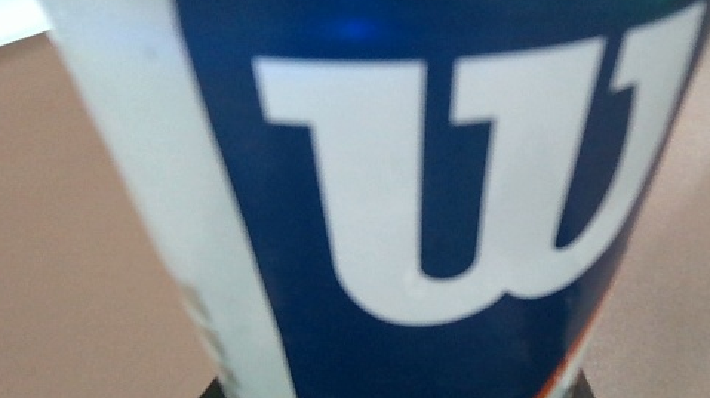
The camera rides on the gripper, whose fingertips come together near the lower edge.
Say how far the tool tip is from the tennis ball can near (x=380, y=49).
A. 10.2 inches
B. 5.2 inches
B. 5.2 inches
